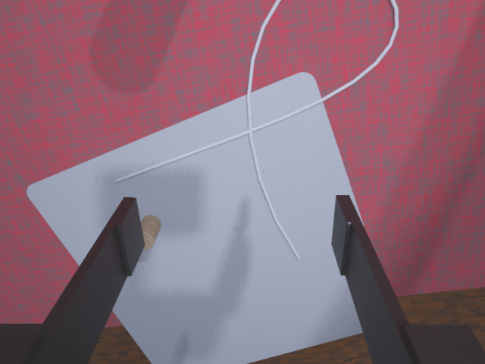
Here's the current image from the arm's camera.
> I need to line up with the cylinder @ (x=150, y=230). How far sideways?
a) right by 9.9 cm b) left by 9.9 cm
b
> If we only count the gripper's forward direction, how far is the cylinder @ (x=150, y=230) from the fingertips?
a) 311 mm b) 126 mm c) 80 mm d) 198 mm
d
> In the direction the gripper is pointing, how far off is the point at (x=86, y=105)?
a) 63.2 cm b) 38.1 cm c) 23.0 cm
c
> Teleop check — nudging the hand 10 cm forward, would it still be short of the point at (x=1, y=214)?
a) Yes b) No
a
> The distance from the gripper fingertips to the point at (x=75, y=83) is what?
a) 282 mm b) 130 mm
a
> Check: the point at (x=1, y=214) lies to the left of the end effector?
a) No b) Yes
b
